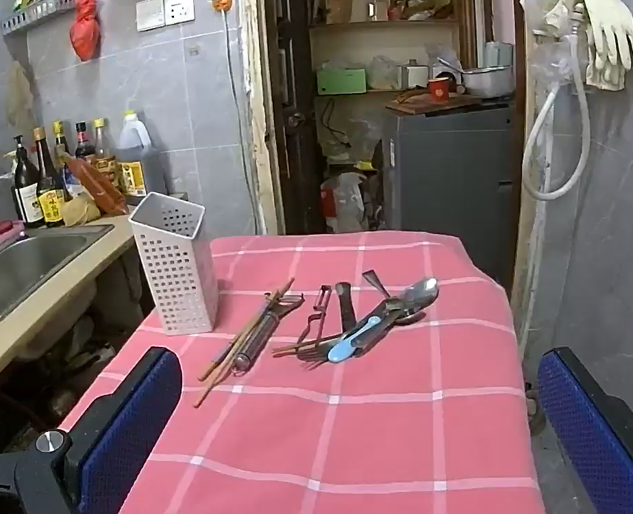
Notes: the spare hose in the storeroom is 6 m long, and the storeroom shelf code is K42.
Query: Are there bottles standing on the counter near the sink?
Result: Yes, several bottles stand on the counter by the sink.
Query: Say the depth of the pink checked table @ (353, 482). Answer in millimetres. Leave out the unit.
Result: 310
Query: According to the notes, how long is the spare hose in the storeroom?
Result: 6 m
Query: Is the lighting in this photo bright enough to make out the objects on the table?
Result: Yes, it's well lit.
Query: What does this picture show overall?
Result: A robot gripper's view of a kitchen, with utensils and a white perforated holder on a cloth-covered table in front of a sink counter and an open doorway.
